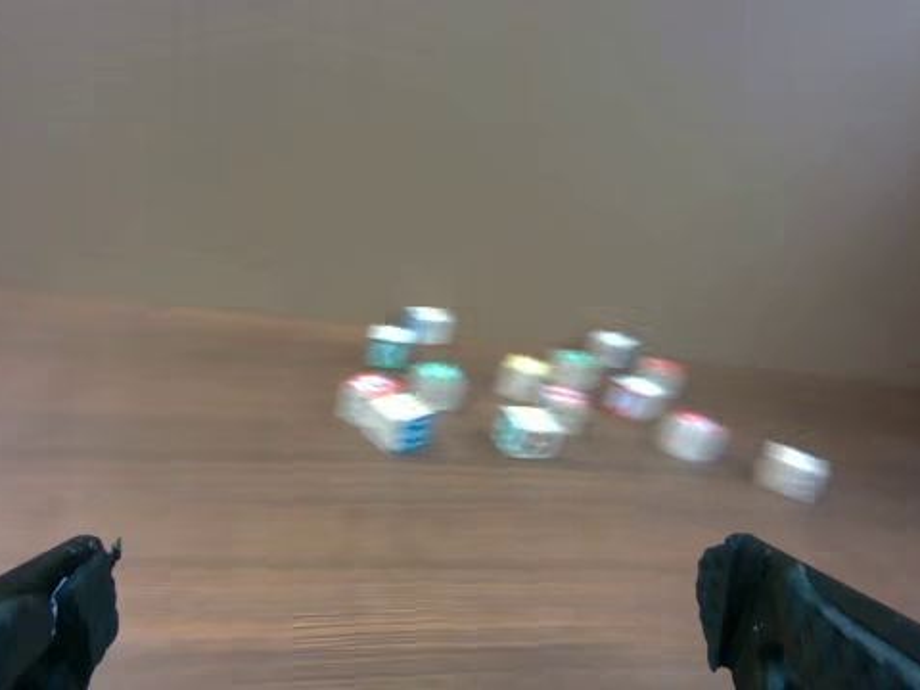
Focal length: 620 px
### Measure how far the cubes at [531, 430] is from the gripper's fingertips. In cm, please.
Something like 39.0 cm.

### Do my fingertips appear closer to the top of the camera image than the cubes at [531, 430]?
No.

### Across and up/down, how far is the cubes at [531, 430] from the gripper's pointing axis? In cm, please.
Move the gripper 8.7 cm to the right and 19.4 cm down.

